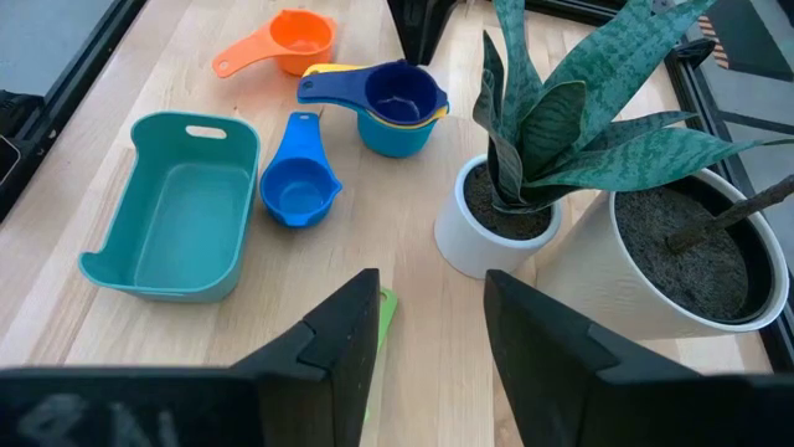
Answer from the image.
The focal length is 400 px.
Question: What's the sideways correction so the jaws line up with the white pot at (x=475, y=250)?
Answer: 0.06 meters right

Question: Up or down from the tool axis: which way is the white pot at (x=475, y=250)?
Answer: down

